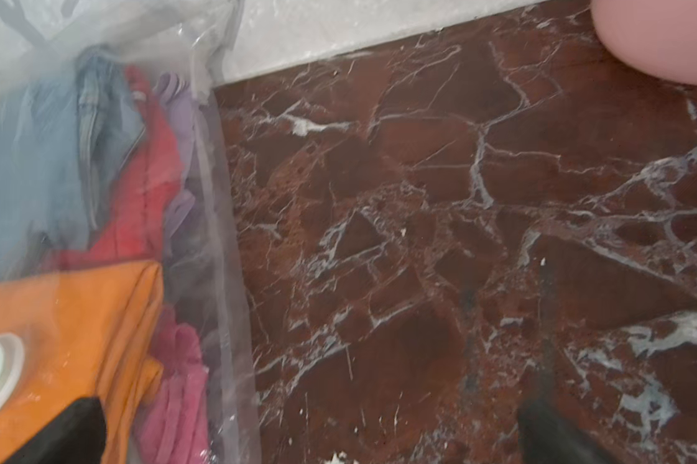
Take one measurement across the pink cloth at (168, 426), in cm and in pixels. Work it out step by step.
True size ≈ 4.4 cm
Opposite edges: (141, 427), (206, 426)
Size in the image = sqrt((206 - 141)^2 + (427 - 426)^2) = 65 px
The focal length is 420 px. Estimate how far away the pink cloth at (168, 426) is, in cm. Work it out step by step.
Depth = focal length * true size / size in the image = 420 * 4.4 / 65 = 28.4 cm
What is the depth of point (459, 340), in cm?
29.3
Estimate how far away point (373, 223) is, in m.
0.36
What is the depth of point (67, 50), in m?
0.56
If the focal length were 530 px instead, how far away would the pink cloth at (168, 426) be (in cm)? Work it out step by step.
Depth = focal length * true size / size in the image = 530 * 4.4 / 65 = 35.9 cm
